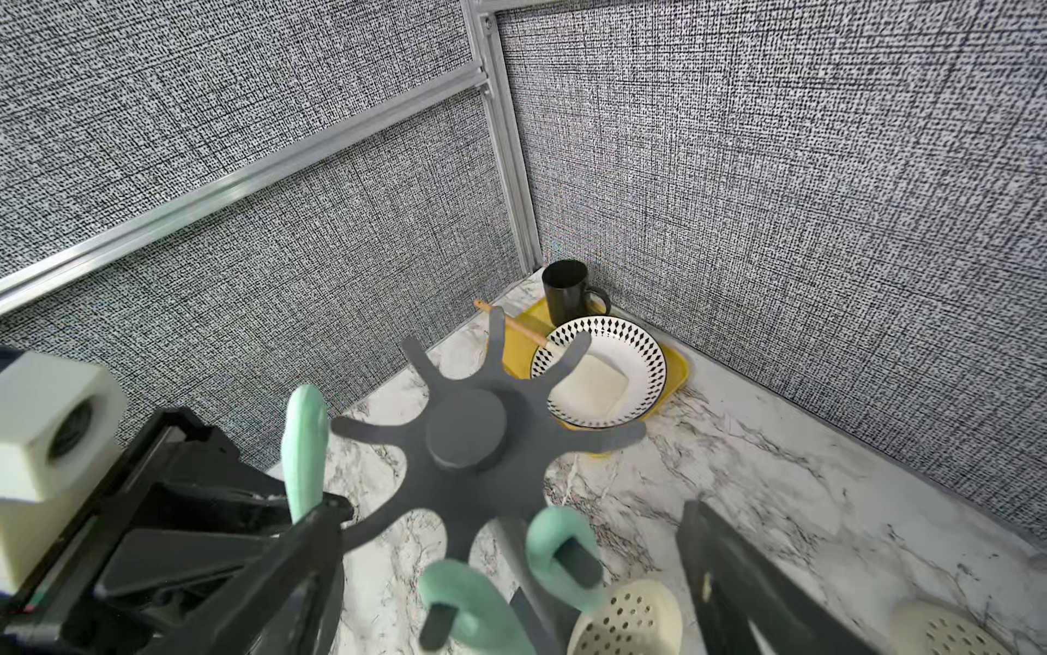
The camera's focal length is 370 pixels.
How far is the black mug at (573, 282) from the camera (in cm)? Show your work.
Actual size ~ 10.3 cm
Endpoints: (568, 260), (581, 316)
Apparent size = sqrt((581 - 568)**2 + (316 - 260)**2) = 57 px
Distance = focal length * actual size / apparent size = 370 * 10.3 / 57 = 66.9 cm
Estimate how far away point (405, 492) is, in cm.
11.4
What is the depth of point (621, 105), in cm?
51.6
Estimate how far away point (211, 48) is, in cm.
45.0
